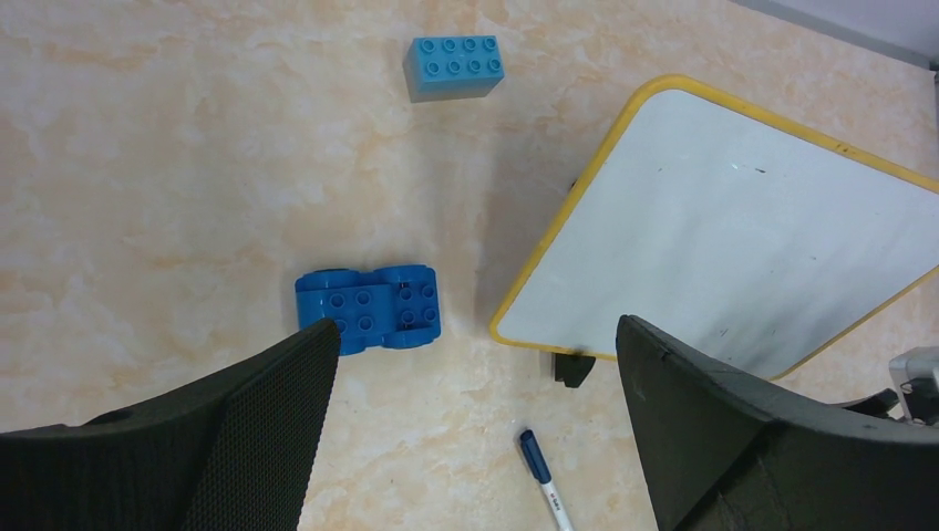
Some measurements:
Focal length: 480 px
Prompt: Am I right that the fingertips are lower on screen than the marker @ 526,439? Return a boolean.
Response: False.

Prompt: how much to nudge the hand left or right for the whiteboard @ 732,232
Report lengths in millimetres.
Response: Should be 157 mm to the right.

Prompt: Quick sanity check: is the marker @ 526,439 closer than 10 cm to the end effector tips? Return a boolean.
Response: false

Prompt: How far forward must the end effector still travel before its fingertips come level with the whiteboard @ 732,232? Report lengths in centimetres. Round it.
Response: About 12 cm, forward only.

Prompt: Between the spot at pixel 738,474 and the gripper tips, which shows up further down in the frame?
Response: In the frame, the spot at pixel 738,474 appears further down.

